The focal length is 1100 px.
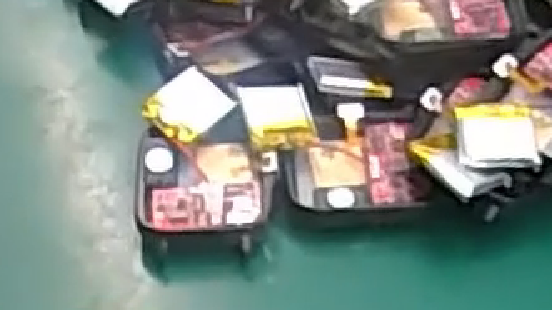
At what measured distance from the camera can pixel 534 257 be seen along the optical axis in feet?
1.008

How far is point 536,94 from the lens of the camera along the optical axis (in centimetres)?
30.4

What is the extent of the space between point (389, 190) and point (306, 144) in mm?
28

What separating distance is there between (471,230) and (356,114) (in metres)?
0.047

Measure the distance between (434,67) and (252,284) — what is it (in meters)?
0.081

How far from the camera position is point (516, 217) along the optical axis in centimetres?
30.7

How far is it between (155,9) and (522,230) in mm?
131

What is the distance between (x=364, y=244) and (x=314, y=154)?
0.103 feet

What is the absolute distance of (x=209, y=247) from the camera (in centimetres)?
29.3

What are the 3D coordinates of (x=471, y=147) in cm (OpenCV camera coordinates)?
(4.9, -0.2, 28.2)

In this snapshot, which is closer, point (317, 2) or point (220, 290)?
point (220, 290)

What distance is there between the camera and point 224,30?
346 millimetres

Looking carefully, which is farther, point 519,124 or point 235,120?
point 235,120

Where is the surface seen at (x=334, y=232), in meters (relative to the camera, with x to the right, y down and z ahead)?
(0.016, 0.021, 0.300)

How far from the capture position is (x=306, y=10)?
0.339m

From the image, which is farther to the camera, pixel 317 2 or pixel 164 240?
pixel 317 2

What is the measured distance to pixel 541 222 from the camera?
30.9cm

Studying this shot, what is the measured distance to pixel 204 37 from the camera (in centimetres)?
34.8

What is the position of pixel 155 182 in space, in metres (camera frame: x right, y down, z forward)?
(-0.033, 0.008, 0.306)

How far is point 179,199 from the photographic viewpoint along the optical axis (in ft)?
0.986
